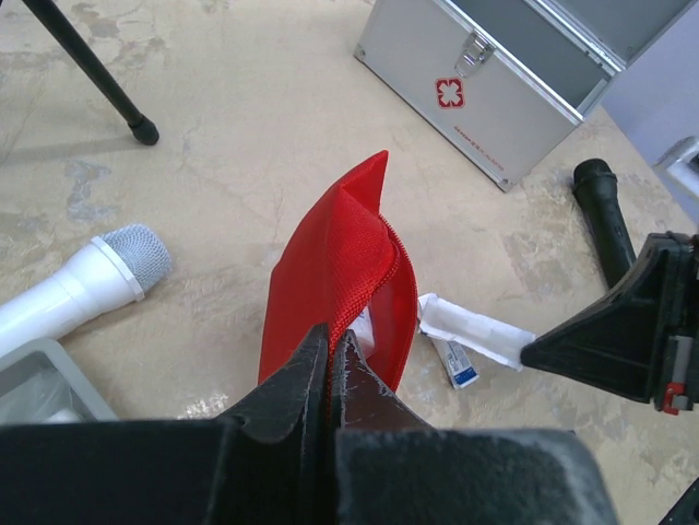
(1) Estimate the camera's range to point (60, 429). Roughly is fine.
Solution: 0.03 metres
(2) Next, the distance between point (60, 429) and point (63, 389).
Options: 0.43 metres | 0.26 metres
Solution: 0.26 metres
(3) How far away from the viewer does point (63, 389) sit?
Options: 0.24 metres | 0.12 metres | 0.50 metres
Solution: 0.24 metres
(4) What is the true 3D distance from point (453, 168) to point (449, 41)?
Options: 0.13 metres | 0.07 metres
Solution: 0.13 metres
(5) From this vantage point, how far off is point (103, 173)?
Options: 0.23 metres | 0.70 metres | 0.33 metres | 0.48 metres
Solution: 0.33 metres
(6) Next, the distance between point (255, 35) and point (103, 173).
Options: 0.24 metres | 0.09 metres | 0.05 metres | 0.15 metres
Solution: 0.24 metres
(7) So how far away from us is point (564, 249) in this picture?
Options: 0.32 metres | 0.50 metres
Solution: 0.50 metres
(8) Find out if point (453, 168) is farther than 0.21 metres from the camera
Options: No | Yes
Solution: Yes
